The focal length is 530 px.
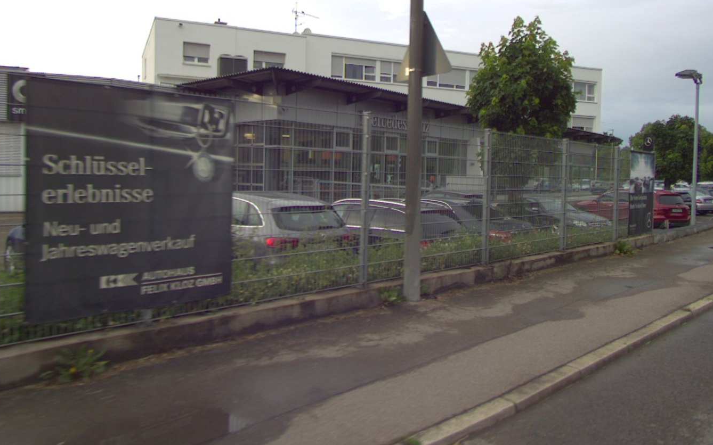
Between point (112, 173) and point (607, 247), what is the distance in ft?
31.1

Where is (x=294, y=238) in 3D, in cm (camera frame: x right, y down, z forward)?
(-71, 18, 604)

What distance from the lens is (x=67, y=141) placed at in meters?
3.64

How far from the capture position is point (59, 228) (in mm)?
3652

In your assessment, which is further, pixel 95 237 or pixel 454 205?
pixel 454 205

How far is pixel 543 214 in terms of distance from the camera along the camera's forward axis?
29.1ft

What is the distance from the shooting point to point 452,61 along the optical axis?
5.80m

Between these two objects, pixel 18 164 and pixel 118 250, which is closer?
pixel 18 164

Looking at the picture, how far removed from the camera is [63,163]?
143 inches

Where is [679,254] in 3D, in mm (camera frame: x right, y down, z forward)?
(6443, 577, 11329)

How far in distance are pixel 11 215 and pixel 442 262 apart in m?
5.08

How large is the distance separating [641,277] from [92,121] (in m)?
7.86

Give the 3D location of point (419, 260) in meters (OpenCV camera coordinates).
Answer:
(0.79, 0.46, 6.91)

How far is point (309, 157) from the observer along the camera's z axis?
17.5 ft

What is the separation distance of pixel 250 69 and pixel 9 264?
15348 millimetres

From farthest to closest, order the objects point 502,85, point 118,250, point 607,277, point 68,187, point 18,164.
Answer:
point 502,85, point 607,277, point 118,250, point 68,187, point 18,164

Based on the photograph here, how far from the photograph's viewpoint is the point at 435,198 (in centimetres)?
681

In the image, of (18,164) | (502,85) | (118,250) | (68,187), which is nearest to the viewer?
(18,164)

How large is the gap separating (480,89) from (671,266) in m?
5.44

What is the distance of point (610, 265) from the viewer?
9325 millimetres

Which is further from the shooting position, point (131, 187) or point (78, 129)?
point (131, 187)

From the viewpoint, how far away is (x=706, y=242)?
13.5 metres

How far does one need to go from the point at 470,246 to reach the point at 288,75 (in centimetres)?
1317
